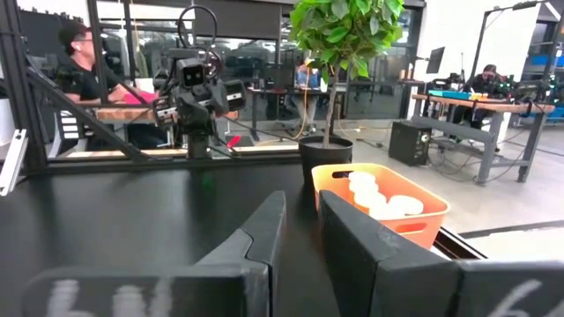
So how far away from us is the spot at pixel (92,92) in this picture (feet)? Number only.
5.7
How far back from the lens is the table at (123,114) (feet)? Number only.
5.2
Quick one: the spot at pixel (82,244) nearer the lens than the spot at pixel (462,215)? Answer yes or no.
Yes.
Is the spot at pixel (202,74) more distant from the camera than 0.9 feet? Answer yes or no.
Yes.
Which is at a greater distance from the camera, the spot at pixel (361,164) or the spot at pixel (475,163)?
spot at pixel (475,163)
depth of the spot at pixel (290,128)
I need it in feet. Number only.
14.6
